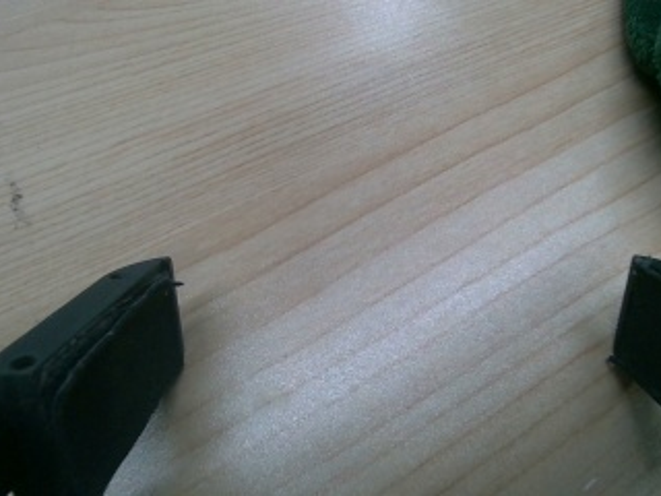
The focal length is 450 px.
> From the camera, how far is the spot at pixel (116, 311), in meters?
0.068 m
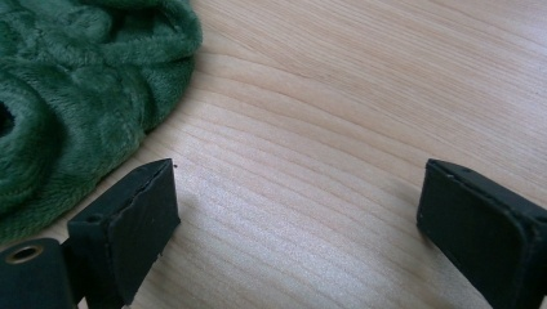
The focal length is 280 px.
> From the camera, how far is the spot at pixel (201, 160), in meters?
0.109 m
